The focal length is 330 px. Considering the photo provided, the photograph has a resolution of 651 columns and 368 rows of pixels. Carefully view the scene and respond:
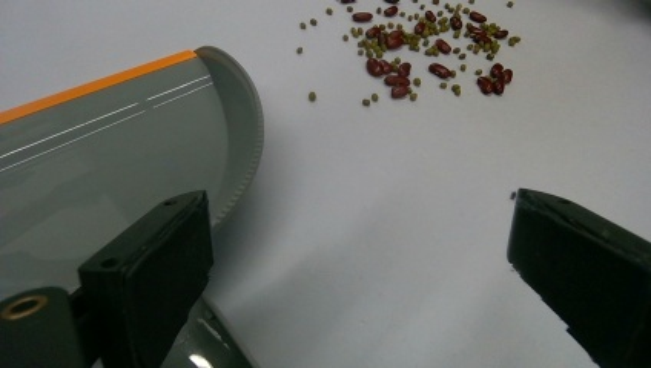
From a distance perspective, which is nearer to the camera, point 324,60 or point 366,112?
point 366,112

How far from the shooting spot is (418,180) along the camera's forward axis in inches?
7.08

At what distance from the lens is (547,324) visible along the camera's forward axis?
0.14 metres

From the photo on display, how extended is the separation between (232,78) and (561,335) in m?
0.20

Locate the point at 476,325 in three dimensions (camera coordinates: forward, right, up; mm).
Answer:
(138, 63, -59)

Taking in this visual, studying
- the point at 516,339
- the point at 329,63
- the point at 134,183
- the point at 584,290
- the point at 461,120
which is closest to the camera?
the point at 584,290

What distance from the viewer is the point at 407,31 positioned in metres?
0.26

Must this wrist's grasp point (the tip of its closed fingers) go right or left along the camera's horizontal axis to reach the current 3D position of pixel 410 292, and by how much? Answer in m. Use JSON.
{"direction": "right", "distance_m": 0.027}

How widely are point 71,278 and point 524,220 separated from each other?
0.16m

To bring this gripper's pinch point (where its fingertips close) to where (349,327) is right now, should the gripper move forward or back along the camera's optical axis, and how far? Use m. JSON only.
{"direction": "forward", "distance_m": 0.021}

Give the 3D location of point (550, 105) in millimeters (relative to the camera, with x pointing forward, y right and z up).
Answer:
(225, 153, 54)

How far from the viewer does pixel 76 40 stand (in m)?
0.22

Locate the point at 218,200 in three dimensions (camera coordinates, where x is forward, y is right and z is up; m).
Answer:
(0.148, -0.047, -0.007)

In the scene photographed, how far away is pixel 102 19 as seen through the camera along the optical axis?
24.0 centimetres

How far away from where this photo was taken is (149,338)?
6.2 centimetres

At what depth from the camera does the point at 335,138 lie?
192 mm

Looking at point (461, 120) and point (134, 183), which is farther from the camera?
point (461, 120)

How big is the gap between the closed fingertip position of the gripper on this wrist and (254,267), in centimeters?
6.0

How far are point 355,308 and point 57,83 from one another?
0.710 feet

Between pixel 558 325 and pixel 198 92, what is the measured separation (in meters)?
0.22

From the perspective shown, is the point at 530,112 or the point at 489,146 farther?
the point at 530,112

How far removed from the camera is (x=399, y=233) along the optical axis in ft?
0.53

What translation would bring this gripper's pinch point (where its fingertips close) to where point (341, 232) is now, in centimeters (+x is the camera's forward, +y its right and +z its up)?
(4.5, -0.2, -1.5)

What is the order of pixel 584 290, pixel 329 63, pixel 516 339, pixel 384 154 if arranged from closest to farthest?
pixel 584 290 → pixel 516 339 → pixel 384 154 → pixel 329 63

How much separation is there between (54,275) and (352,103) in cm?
17.2

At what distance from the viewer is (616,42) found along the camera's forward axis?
0.28 m

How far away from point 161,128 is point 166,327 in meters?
0.14
